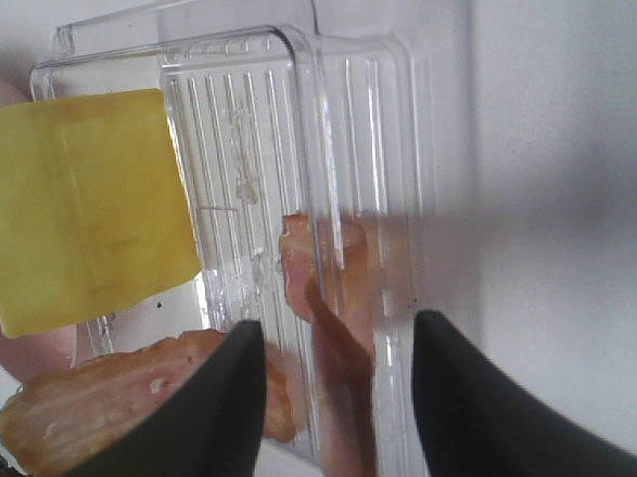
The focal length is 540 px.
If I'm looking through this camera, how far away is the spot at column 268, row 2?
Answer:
7.2 in.
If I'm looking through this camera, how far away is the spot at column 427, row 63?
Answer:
6.2 in.
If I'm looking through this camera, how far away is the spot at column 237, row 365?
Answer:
3.8 in.
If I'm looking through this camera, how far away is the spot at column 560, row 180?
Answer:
5.7 in.
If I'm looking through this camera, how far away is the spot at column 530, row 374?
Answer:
6.6 in.
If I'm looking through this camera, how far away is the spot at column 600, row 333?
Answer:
5.9 in.
